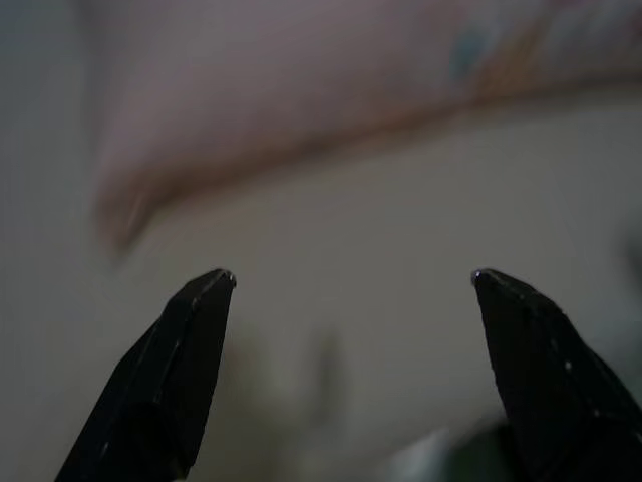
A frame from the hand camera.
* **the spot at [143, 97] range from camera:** 270 mm
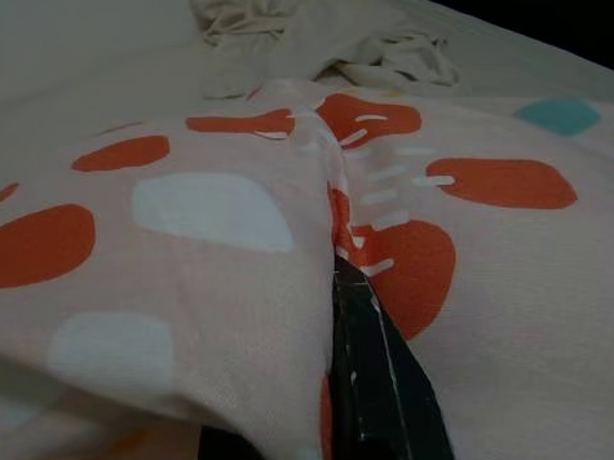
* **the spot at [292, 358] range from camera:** 66 mm
